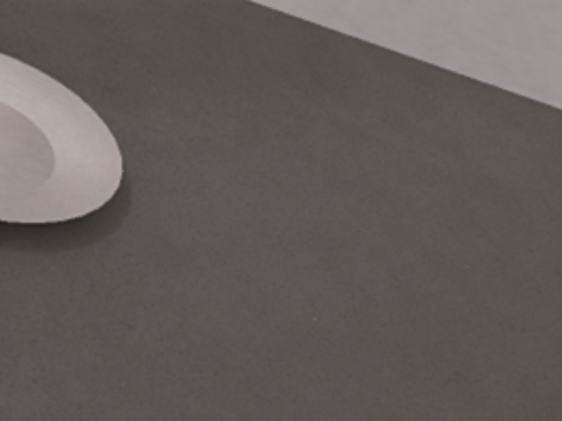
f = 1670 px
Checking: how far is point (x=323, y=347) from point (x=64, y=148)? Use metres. 0.29
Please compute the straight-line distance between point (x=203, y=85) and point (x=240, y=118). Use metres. 0.06
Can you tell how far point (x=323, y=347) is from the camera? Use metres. 1.40
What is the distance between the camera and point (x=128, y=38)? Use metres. 1.70
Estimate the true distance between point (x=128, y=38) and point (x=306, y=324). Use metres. 0.43
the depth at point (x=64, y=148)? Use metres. 1.47
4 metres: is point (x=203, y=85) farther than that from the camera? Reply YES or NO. NO
